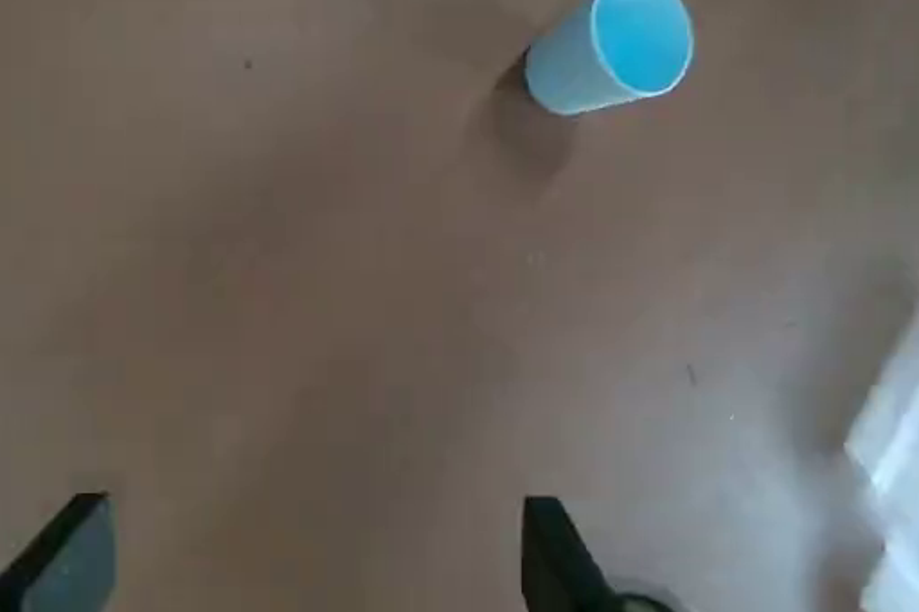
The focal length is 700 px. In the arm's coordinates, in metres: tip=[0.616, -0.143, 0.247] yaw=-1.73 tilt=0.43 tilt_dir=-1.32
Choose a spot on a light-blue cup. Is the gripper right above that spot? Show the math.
Light-blue cup: at (621, 49)
Where the gripper would land: (178, 387)
Gap right in the picture ≈ 0.277 m
Gap up in the picture ≈ 0.214 m
Picture right, in the arm's axes = (cos(yaw), sin(yaw)) = (cos(-1.73), sin(-1.73)) = (-0.159, -0.987)
Picture up, in the arm's axes = (-sin(yaw), cos(yaw)) = (0.987, -0.159)
Move = gap right × picture right + gap up × picture up = 0.277 × (-0.159, -0.987) + 0.214 × (0.987, -0.159) = (0.167, -0.307) m
New position = tip + move = (0.616, -0.143) + (0.167, -0.307) = (0.783, -0.450) m
Length of the move = √(0.167² + (-0.307)²) = 0.349 m
Lined up (within 0.02 m)? 0.349 ≥ 0.02, so no
